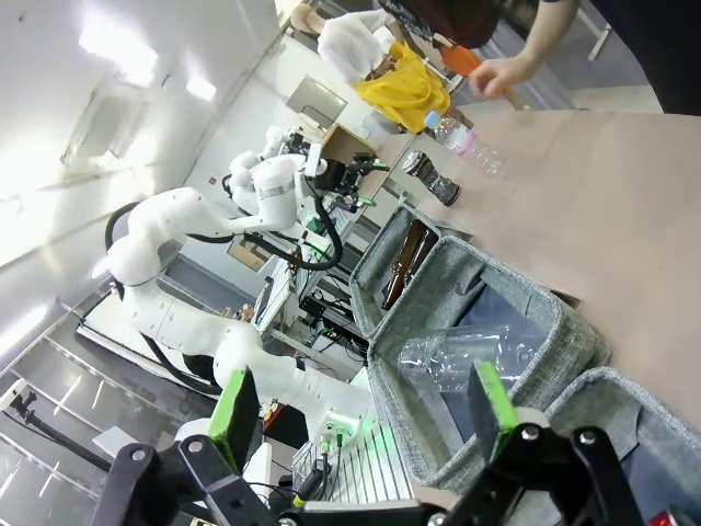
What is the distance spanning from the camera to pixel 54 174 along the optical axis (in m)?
2.24

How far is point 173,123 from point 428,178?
3.83 metres

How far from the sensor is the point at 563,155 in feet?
1.83

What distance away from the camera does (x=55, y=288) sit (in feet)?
9.74

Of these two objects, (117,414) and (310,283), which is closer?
(310,283)

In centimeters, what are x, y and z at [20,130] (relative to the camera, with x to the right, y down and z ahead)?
(-196.8, -83.8, 166.7)

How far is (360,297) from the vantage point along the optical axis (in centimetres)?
82.1

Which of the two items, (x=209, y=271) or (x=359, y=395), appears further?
(x=209, y=271)

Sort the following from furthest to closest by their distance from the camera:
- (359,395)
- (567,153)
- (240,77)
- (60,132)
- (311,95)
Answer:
1. (311,95)
2. (240,77)
3. (60,132)
4. (359,395)
5. (567,153)

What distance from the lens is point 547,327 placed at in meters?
0.40

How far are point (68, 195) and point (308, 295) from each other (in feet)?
6.90

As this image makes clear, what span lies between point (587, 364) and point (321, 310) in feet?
7.47

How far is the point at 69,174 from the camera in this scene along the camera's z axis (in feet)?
7.96

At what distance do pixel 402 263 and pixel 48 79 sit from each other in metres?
2.38

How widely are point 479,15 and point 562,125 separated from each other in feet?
4.88

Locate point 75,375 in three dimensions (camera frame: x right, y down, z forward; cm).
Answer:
(-246.8, 92.0, 287.2)

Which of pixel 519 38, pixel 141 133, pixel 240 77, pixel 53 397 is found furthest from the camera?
pixel 240 77

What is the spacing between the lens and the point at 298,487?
40.30 inches

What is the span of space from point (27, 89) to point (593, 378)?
2.64 m

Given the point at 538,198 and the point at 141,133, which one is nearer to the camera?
the point at 538,198

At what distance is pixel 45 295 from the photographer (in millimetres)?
2818

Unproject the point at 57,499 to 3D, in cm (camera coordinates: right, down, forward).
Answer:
(-212.4, 163.8, 196.5)

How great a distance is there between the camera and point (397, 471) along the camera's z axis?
2.396 feet
